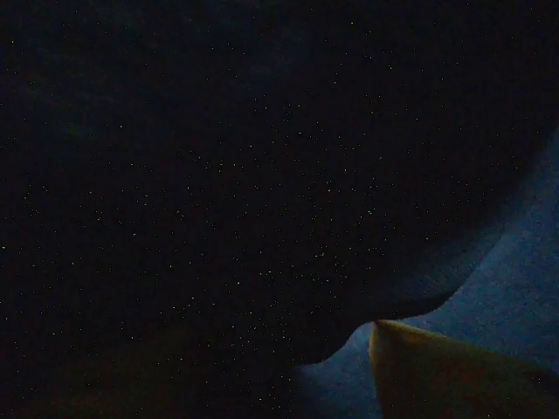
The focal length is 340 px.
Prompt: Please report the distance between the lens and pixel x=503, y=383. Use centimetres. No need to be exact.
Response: The depth is 6 centimetres.

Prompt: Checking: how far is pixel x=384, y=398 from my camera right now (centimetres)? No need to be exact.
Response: Depth: 8 centimetres.

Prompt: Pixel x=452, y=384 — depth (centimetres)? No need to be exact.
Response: Looks like 6 centimetres.

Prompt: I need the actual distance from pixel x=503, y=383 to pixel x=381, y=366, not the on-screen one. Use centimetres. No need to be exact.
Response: Roughly 3 centimetres in a straight line.

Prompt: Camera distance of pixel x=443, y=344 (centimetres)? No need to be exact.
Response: Around 7 centimetres.

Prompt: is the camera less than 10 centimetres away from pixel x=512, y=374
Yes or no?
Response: Yes

